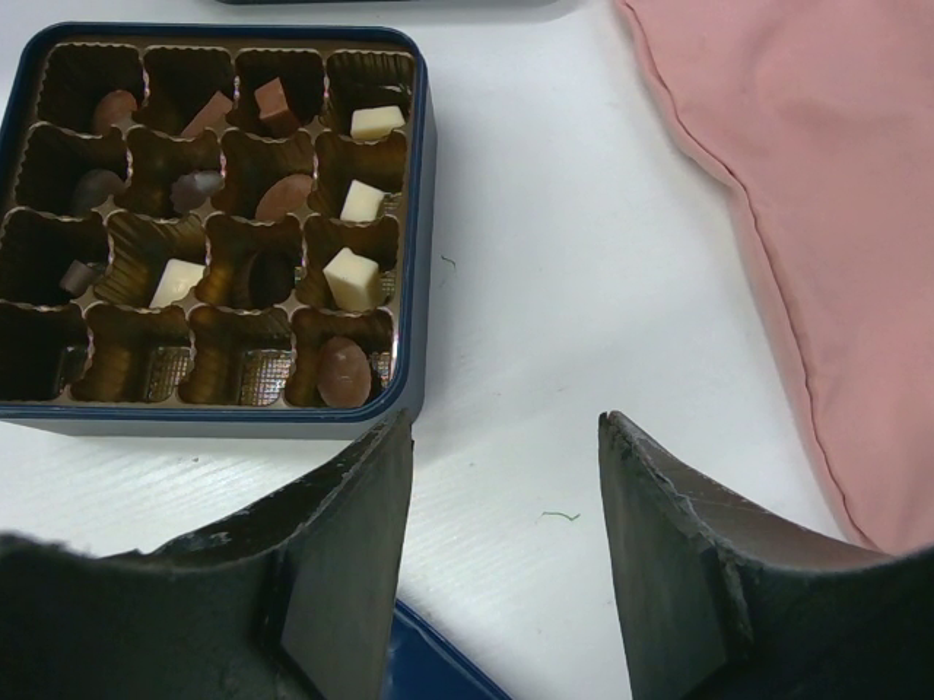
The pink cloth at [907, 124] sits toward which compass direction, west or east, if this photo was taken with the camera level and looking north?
east
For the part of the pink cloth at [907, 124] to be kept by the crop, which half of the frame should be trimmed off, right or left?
left
